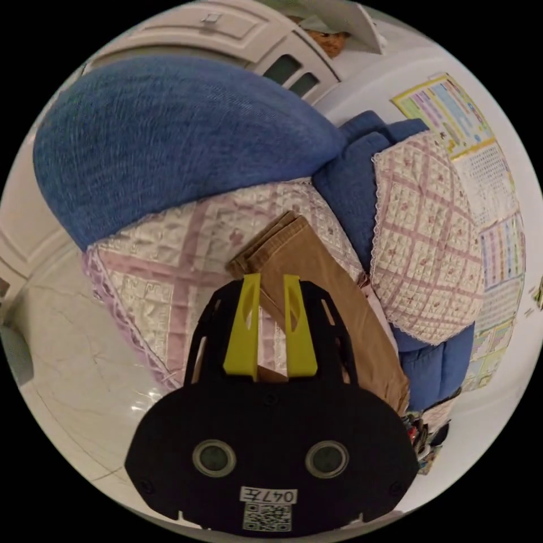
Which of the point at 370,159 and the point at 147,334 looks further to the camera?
the point at 370,159

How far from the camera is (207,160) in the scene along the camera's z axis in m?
0.28

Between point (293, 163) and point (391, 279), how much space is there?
830 mm

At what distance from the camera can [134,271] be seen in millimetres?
262

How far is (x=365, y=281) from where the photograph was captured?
837mm

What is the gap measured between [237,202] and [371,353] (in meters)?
1.02

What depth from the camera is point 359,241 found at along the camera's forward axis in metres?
0.84

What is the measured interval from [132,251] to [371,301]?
1102 millimetres

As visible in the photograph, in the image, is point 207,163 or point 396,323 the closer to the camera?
point 207,163

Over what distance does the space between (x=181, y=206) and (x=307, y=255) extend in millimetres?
455

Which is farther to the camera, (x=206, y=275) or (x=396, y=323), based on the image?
(x=396, y=323)

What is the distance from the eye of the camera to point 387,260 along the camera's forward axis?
0.78 m

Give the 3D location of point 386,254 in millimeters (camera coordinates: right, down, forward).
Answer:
(626, -128, 765)

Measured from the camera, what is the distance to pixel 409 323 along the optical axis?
859 millimetres

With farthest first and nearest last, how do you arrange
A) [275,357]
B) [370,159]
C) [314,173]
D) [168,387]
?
1. [314,173]
2. [370,159]
3. [275,357]
4. [168,387]

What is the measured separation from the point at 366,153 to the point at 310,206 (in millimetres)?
438

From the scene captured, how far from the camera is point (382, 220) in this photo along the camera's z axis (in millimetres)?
697

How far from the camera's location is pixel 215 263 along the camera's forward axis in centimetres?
38.2

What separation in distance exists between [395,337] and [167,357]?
142.5cm

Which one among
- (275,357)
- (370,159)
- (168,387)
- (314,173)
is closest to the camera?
(168,387)

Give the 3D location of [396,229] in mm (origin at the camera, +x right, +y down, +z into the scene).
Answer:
(651, -258, 686)

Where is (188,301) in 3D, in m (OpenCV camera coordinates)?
(-0.192, 0.054, 0.325)

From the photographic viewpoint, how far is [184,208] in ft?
1.14
